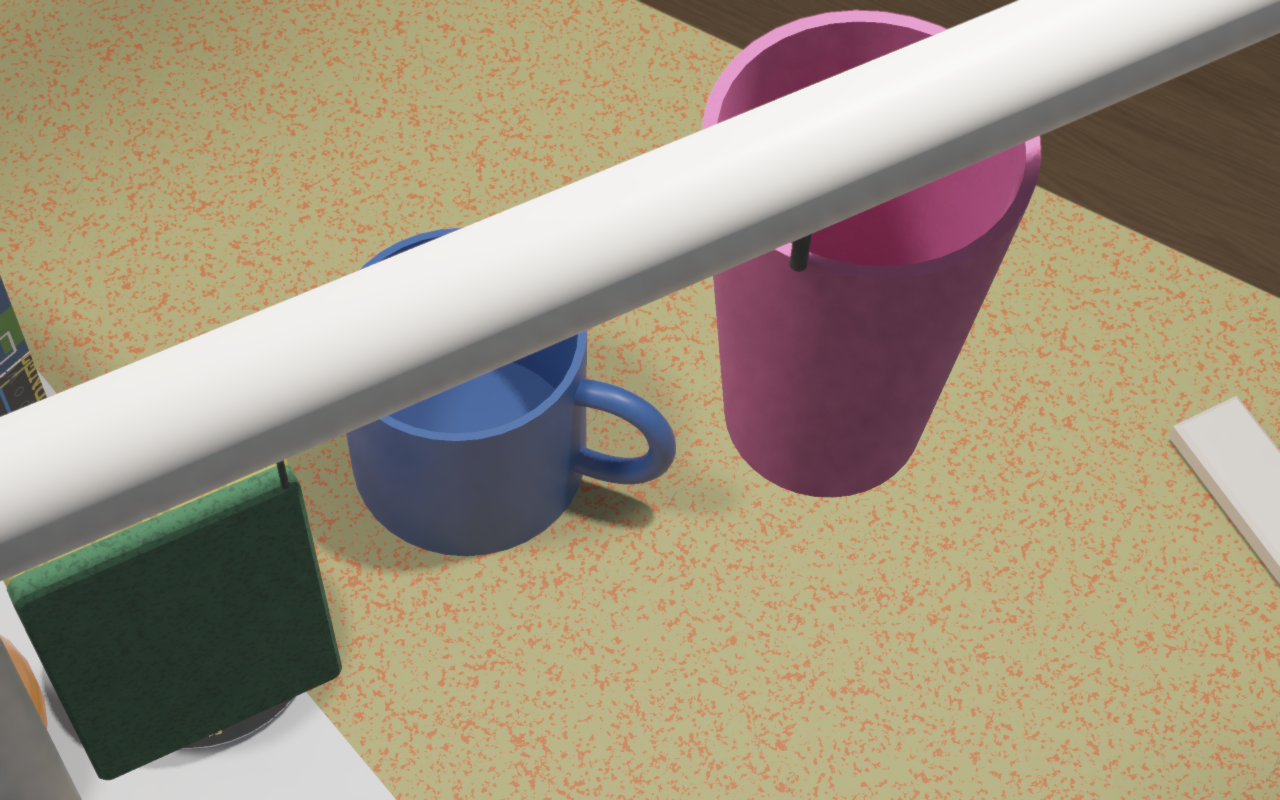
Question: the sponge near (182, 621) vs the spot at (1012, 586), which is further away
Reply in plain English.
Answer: Of the two, the sponge near (182, 621) and the spot at (1012, 586), the farther is the spot at (1012, 586).

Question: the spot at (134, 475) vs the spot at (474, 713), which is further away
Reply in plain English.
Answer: Of the two, the spot at (134, 475) and the spot at (474, 713), the farther is the spot at (474, 713).

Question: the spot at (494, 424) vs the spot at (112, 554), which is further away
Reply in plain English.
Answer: Of the two, the spot at (494, 424) and the spot at (112, 554), the farther is the spot at (494, 424).

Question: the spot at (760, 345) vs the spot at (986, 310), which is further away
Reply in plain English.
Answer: Of the two, the spot at (760, 345) and the spot at (986, 310), the farther is the spot at (986, 310).

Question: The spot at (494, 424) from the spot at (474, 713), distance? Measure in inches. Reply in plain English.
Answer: The distance of the spot at (494, 424) from the spot at (474, 713) is about 4.7 inches.

